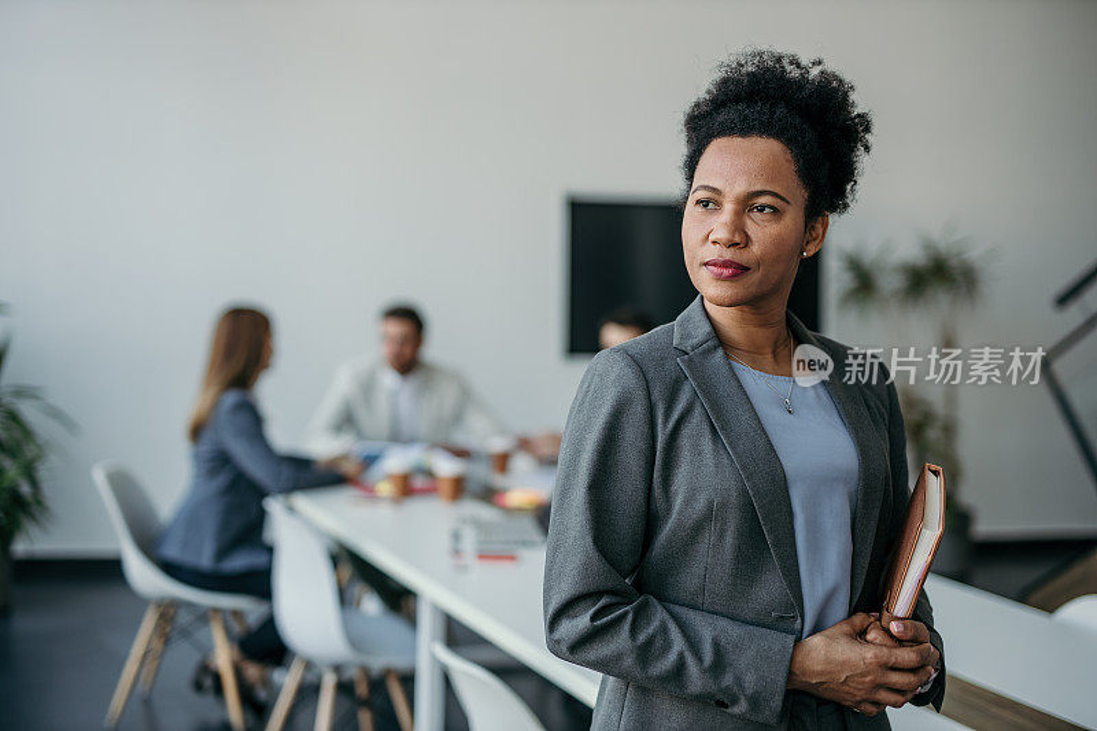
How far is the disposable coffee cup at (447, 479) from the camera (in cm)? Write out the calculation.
Edge pixels: (448, 456), (448, 501)
Actual span: about 14.7 cm
Span in the image = 501 - 456 = 45 px
Focal length: about 980 px
Depth = focal length * actual span / span in the image = 980 * 14.7 / 45 = 320.1 cm
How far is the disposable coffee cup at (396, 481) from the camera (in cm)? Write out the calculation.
Edge pixels: (398, 457), (398, 499)
Actual span: about 13.6 cm
Span in the image = 499 - 457 = 42 px
Depth = focal length * actual span / span in the image = 980 * 13.6 / 42 = 317.3 cm
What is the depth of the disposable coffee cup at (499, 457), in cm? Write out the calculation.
Edge pixels: (501, 435), (501, 475)
Actual span: about 14.9 cm
Span in the image = 475 - 435 = 40 px
Depth = focal length * actual span / span in the image = 980 * 14.9 / 40 = 365.1 cm
